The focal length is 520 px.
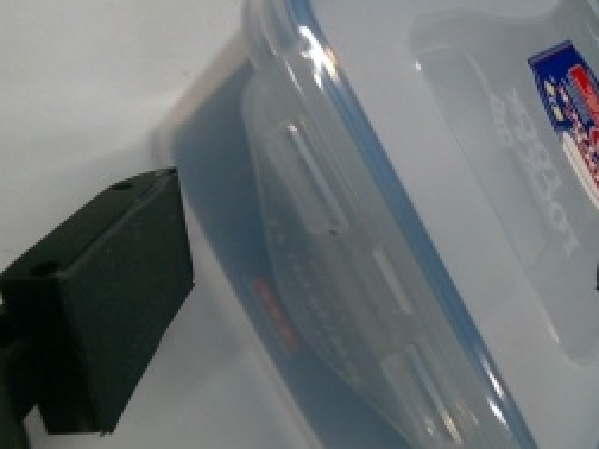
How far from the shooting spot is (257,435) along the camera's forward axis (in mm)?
129

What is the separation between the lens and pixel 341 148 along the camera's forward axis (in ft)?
0.31

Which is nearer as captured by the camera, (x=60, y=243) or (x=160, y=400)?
(x=60, y=243)

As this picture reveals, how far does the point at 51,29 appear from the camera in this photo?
131 mm

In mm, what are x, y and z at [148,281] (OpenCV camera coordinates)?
(-25, 10, 91)

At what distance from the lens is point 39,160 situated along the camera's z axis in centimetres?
12.0

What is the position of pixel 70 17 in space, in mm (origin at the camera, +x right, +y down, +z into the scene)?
(-57, -52, 135)

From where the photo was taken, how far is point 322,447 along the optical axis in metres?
0.14

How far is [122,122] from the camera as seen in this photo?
0.443 feet

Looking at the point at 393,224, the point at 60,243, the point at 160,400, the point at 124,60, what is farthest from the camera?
the point at 124,60

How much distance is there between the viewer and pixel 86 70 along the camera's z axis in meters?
0.13

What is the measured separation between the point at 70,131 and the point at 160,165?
0.86 inches

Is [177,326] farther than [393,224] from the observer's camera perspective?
Yes

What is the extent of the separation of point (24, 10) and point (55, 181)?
0.04 m

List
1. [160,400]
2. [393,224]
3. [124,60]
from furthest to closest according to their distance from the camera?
[124,60]
[160,400]
[393,224]

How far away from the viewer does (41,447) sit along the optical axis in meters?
0.10

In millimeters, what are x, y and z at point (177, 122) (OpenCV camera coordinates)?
(-31, -27, 138)

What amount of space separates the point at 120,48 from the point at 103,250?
0.08 metres

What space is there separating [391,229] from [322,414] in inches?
2.57

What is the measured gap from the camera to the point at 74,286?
69 millimetres

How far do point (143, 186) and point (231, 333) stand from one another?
0.174 ft
